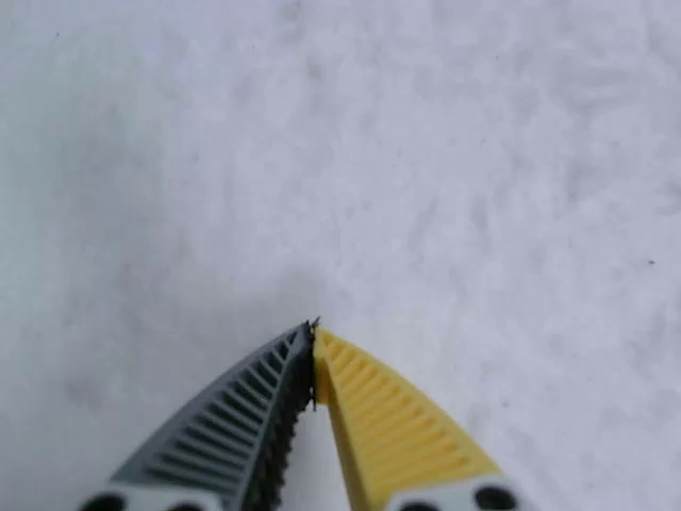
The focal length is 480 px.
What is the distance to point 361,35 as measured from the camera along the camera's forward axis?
0.488ft

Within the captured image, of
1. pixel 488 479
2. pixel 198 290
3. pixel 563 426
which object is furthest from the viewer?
pixel 198 290

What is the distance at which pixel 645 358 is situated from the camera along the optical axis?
124mm

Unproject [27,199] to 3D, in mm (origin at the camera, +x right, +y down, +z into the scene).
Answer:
(-104, -19, 160)

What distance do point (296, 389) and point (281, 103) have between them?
8.8cm

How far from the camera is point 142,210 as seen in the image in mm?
153

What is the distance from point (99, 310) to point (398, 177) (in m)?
0.101

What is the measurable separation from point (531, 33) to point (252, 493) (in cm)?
13.9

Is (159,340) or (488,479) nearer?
(488,479)

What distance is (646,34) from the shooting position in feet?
0.448

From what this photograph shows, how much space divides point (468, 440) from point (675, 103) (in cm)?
11.2

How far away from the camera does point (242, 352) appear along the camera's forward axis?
0.464ft

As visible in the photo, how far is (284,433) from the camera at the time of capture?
0.098 meters

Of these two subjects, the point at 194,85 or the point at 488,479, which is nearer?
the point at 488,479

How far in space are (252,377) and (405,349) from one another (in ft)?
0.159

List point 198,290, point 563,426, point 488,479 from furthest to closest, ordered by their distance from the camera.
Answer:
point 198,290 → point 563,426 → point 488,479

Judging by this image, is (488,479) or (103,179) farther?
(103,179)

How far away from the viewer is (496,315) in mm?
132

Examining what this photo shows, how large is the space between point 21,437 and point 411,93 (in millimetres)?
160

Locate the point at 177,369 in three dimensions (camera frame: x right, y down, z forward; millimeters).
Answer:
(-49, 34, 144)

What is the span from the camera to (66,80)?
164mm

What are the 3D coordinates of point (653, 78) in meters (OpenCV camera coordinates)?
(0.088, -0.050, 0.135)

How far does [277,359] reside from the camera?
110mm
